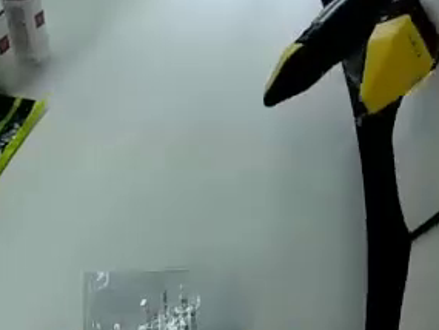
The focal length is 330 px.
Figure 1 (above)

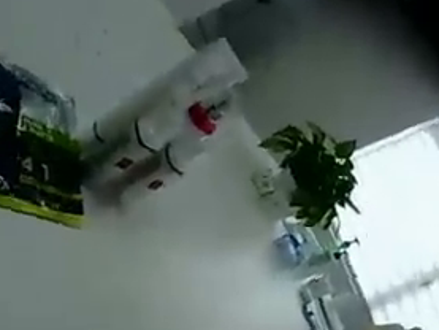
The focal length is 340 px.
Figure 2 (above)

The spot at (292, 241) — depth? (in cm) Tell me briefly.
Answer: Roughly 99.4 centimeters.
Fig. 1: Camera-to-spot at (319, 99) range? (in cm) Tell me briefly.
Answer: Somewhere near 34.0 centimeters.
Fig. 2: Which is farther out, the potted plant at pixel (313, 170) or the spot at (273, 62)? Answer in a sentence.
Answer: The spot at (273, 62) is the farther one.
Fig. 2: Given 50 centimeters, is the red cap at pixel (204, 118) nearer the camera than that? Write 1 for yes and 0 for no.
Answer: 1
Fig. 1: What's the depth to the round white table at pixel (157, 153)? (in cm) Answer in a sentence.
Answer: I'd say 24.5 centimeters.
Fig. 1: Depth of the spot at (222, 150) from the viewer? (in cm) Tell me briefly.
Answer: Maybe 26.1 centimeters.
